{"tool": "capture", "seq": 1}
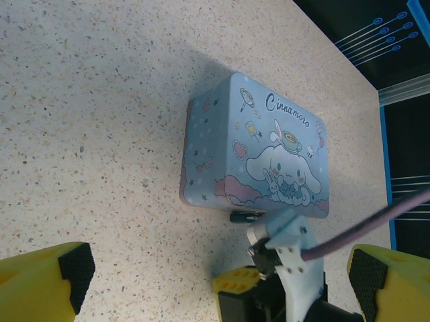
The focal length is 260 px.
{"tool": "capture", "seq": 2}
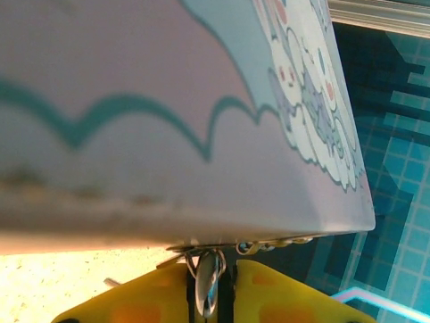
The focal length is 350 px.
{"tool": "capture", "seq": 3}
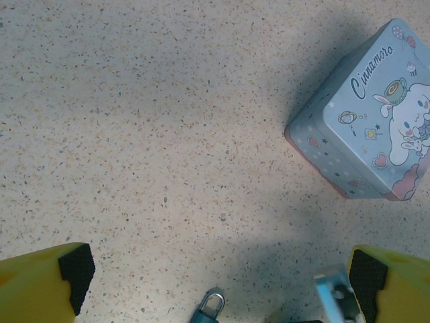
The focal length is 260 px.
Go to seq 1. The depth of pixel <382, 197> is 63.9 cm.
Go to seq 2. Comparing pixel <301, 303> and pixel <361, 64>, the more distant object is pixel <361, 64>.
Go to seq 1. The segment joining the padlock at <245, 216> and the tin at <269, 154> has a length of 7.9 cm.
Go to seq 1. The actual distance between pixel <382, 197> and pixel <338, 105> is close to 26.5 cm.
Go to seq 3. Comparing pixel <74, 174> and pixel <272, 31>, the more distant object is pixel <272, 31>.
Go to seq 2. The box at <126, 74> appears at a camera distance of 5.2 cm.
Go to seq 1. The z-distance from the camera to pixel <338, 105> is 56.4 cm.
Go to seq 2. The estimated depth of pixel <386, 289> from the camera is 60.0 cm.
